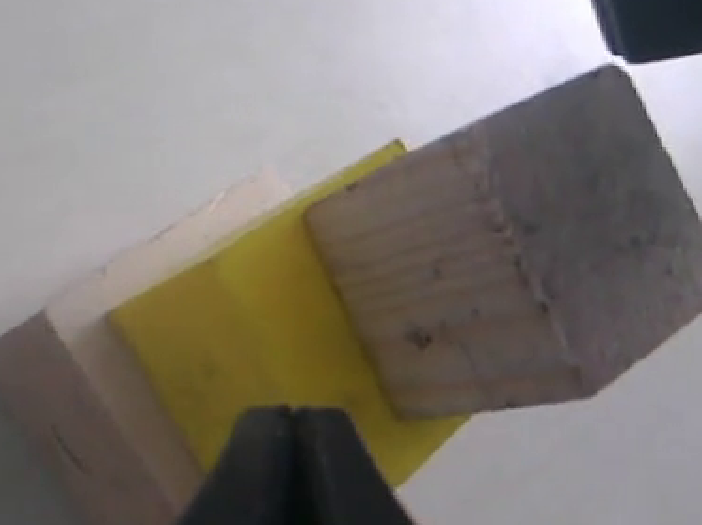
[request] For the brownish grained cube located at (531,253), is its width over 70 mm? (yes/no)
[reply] No.
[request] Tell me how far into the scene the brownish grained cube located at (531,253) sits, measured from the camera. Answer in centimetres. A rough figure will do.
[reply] 15 cm.
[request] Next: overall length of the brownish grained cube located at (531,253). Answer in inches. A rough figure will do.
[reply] 3 in.
